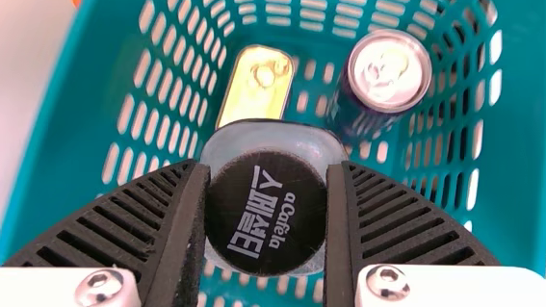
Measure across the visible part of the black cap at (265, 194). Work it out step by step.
True size ~ 3.8 cm
Edges: (265, 150), (265, 275)
Size in the image = 275 - 150 = 125 px
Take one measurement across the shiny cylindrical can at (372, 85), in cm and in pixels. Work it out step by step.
True size ~ 5.1 cm
Edges: (342, 70), (413, 106)
Size in the image = sqrt((413 - 342)**2 + (106 - 70)**2) = 80 px
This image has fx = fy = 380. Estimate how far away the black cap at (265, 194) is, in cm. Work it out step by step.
Depth = focal length * true size / size in the image = 380 * 3.8 / 125 = 11.6 cm
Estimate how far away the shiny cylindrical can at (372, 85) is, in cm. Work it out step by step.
Depth = focal length * true size / size in the image = 380 * 5.1 / 80 = 24.2 cm
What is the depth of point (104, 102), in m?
0.23
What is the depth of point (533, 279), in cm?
6.6
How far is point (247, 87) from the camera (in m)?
0.35
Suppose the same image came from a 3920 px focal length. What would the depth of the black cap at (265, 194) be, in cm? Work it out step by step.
Depth = focal length * true size / size in the image = 3920 * 3.8 / 125 = 119.2 cm
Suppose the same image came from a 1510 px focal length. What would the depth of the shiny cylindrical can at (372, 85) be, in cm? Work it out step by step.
Depth = focal length * true size / size in the image = 1510 * 5.1 / 80 = 96.3 cm
